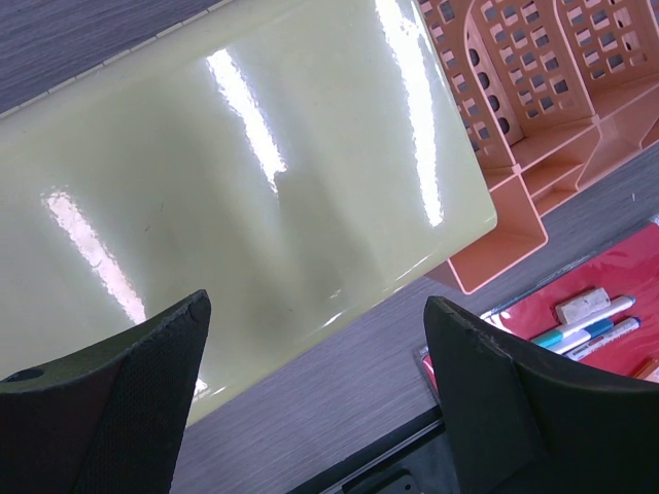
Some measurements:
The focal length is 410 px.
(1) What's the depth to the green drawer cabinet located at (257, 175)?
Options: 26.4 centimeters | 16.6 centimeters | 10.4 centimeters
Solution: 16.6 centimeters
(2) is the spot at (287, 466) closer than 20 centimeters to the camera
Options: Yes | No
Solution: No
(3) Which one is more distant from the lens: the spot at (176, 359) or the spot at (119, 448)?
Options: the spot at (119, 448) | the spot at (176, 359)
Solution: the spot at (176, 359)
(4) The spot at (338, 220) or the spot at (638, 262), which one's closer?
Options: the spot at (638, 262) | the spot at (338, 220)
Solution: the spot at (338, 220)
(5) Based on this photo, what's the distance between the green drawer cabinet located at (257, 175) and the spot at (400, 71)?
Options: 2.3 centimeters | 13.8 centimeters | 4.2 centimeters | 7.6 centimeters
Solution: 7.6 centimeters
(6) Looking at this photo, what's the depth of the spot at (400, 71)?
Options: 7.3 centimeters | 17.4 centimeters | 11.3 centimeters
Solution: 17.4 centimeters
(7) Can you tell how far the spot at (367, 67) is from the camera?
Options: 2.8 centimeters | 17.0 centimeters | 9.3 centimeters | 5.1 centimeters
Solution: 17.0 centimeters
